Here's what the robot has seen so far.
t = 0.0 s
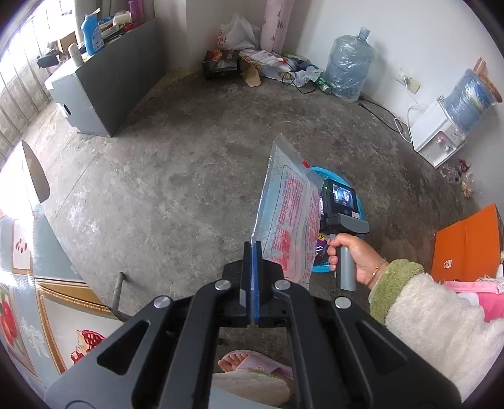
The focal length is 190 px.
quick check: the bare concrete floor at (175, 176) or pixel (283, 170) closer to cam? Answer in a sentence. The closer one is pixel (283, 170).
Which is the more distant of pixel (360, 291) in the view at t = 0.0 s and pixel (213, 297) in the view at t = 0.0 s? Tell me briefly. Pixel (360, 291) in the view at t = 0.0 s.
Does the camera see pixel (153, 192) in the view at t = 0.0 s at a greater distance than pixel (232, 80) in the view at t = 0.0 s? no
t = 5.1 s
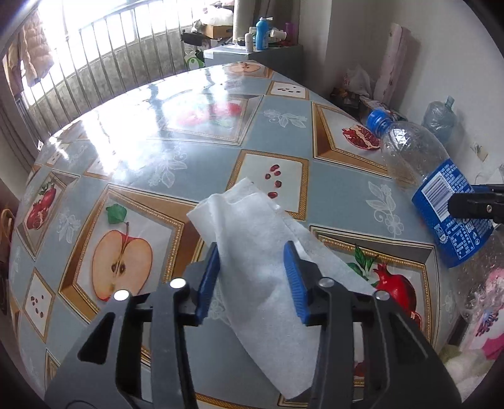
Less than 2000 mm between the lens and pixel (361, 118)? yes
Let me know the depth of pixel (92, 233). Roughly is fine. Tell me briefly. About 133 mm from the camera.
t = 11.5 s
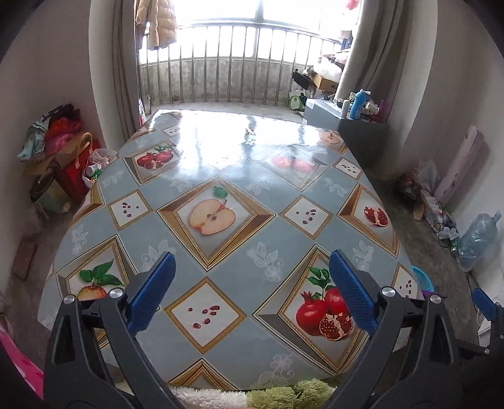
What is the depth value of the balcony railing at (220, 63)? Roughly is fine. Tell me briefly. Estimated at 1834 mm.
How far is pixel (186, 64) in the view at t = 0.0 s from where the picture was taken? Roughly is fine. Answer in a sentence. It's about 885 mm away.
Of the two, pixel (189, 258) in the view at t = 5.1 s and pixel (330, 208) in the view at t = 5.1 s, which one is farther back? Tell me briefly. Probably pixel (330, 208) in the view at t = 5.1 s.
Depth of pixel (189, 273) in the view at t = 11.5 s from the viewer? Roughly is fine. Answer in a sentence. I'd estimate 214 mm.
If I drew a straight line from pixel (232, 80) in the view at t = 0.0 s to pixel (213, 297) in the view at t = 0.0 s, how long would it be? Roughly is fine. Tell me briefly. Roughly 1095 mm.
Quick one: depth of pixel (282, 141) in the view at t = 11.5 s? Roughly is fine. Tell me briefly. Close to 464 mm.
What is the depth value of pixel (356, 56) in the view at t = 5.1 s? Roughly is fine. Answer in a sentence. It's 1014 mm away.
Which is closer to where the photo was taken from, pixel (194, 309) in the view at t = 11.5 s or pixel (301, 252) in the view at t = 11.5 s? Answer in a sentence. That's pixel (194, 309) in the view at t = 11.5 s.
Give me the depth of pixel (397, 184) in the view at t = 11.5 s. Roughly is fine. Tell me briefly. Approximately 1119 mm.
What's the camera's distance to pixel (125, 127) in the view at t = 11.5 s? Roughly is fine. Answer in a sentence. It's about 1146 mm away.
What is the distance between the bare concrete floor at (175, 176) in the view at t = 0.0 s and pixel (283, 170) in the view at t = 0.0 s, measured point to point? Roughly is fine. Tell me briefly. Approximately 573 mm.
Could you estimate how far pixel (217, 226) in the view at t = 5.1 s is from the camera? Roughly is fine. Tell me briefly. 127 mm or so.
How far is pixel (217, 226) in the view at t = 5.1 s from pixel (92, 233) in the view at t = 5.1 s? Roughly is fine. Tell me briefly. Around 126 mm.
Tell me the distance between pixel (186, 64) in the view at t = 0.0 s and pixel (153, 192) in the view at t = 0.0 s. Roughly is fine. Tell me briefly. Roughly 820 mm.
